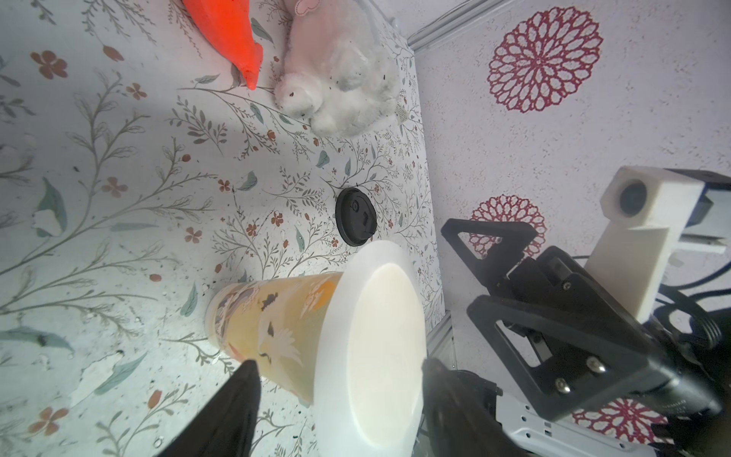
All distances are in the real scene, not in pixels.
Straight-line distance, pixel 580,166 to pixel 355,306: 27.3 in.
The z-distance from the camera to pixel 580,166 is 22.1 in.
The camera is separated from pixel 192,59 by 9.6 in.
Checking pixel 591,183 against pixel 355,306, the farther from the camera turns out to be pixel 591,183.
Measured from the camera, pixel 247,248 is 10.7 in away.
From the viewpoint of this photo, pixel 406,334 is 6.1 in away.
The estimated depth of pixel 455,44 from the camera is 27.7 in.
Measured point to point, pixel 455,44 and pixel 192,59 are 28.1 in apart.
